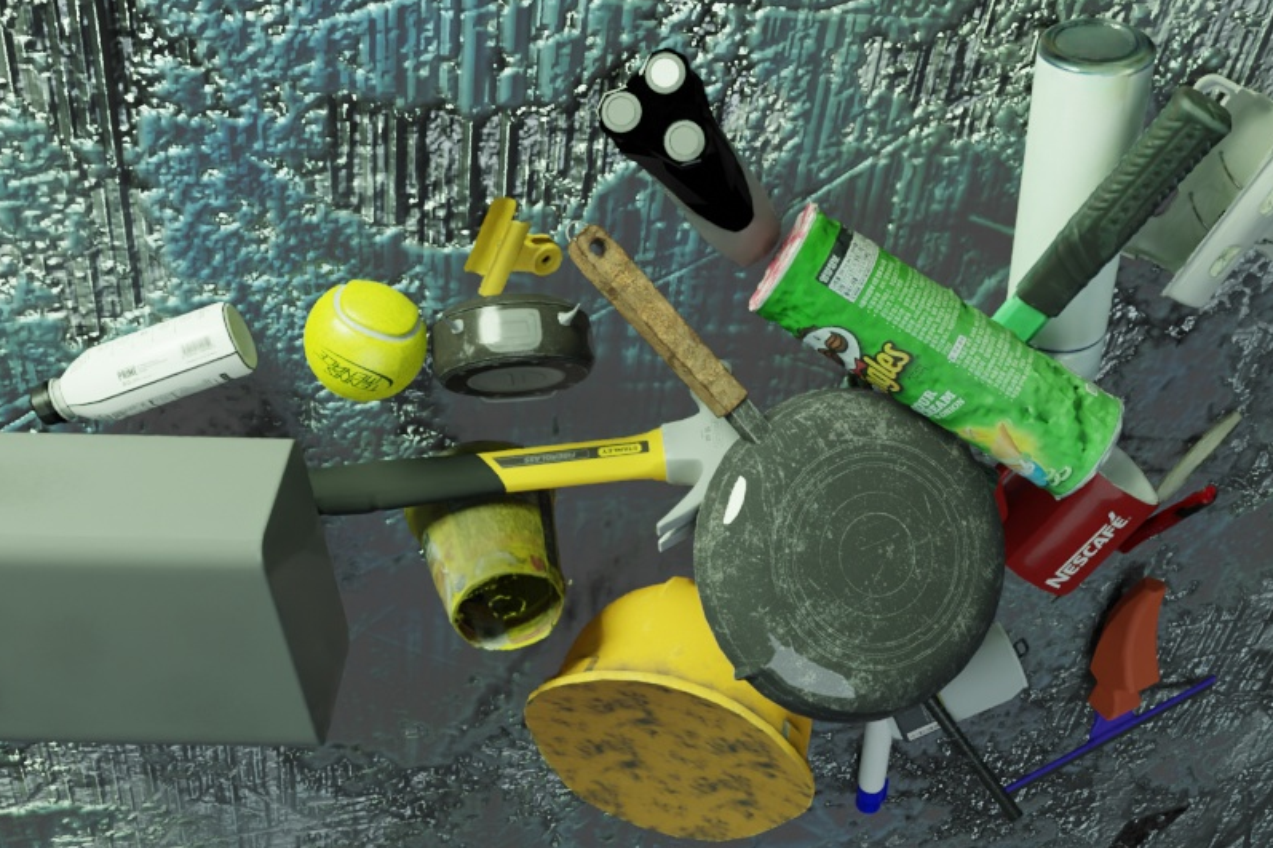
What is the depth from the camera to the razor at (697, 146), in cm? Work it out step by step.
Edges: (631, 76), (774, 249)
True size parallel to the image plane ≈ 12.3 cm
Apparent size = √((774 - 631)² + (249 - 76)²) = 224 px
Focal length ≈ 1470 px
Depth = focal length · true size / apparent size = 1470 · 12.3 / 224 = 80.7 cm
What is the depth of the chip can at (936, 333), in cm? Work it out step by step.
Edges: (776, 253), (1105, 460)
True size parallel to the image plane ≈ 22.6 cm
Apparent size = √((1105 - 776)² + (460 - 253)²) = 389 px
Depth = focal length · true size / apparent size = 1470 · 22.6 / 389 = 85.4 cm
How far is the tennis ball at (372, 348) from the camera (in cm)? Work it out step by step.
Edges: (304, 341), (427, 341)
True size parallel to the image plane ≈ 6.8 cm
Apparent size = 427 - 304 = 123 px
Depth = focal length · true size / apparent size = 1470 · 6.8 / 123 = 81.3 cm
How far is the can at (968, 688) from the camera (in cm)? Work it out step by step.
Edges: (897, 739), (1007, 633)
True size parallel to the image plane ≈ 12.2 cm
Apparent size = √((1007 - 897)² + (739 - 633)²) = 153 px
Depth = focal length · true size / apparent size = 1470 · 12.2 / 153 = 117.2 cm
